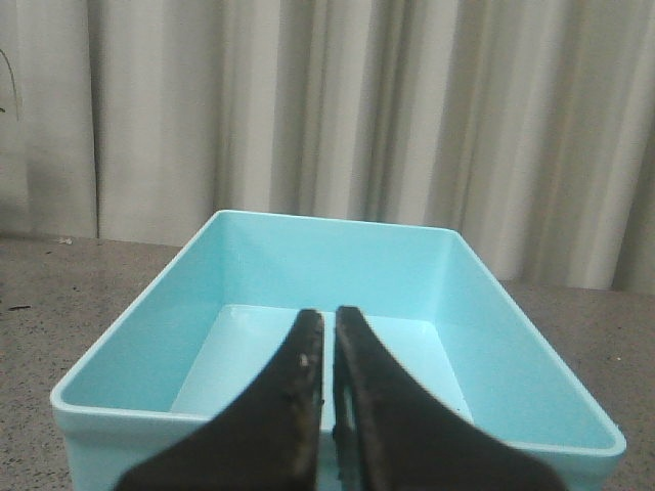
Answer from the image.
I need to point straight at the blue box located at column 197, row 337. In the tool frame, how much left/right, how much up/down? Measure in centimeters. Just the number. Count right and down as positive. (-10.5, 16.2)
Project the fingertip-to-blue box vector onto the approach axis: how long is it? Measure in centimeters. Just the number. 26.4
